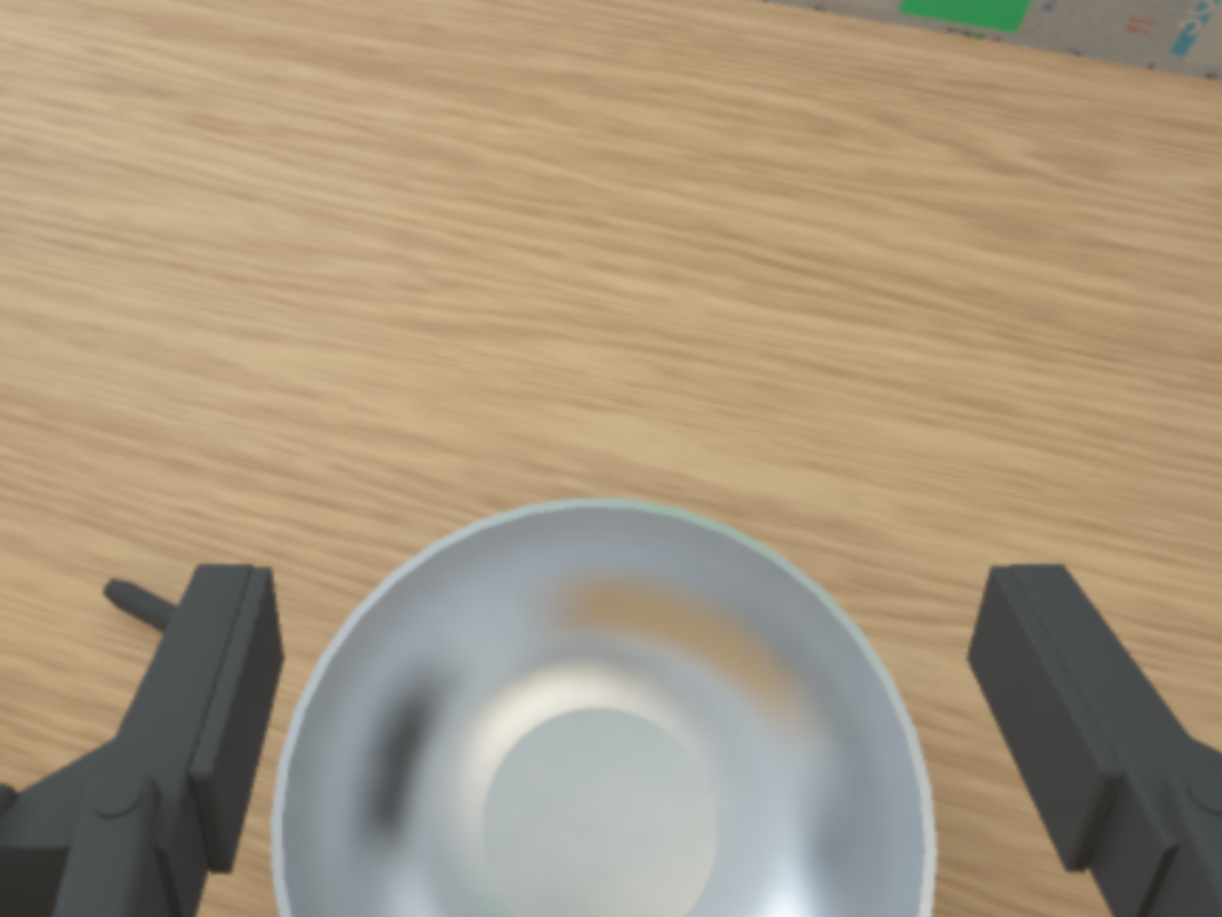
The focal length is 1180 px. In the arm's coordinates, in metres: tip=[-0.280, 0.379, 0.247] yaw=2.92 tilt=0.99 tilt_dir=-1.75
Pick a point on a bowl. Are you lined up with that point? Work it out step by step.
Bowl: at (602, 824)
Where the gripper would land if lowered straight down: (615, 823)
Error right in the picture ≈ -0.004 m
Error up in the picture ≈ 0.000 m
Picture right, in the arm's axes = (cos(yaw), sin(yaw)) = (cos(2.92), sin(2.92)) = (-0.976, 0.220)
Picture up, in the arm's axes = (-sin(yaw), cos(yaw)) = (-0.220, -0.976)
Move = error right × picture right + error up × picture up = -0.004 × (-0.976, 0.220) + 0.000 × (-0.220, -0.976) = (0.004, -0.001) m
New position = tip + move = (-0.280, 0.379) + (0.004, -0.001) = (-0.276, 0.378) m
Distance to move = √(0.004² + (-0.001)²) = 0.004 m
Lined up (within 0.02 m)? 0.004 < 0.02, so yes
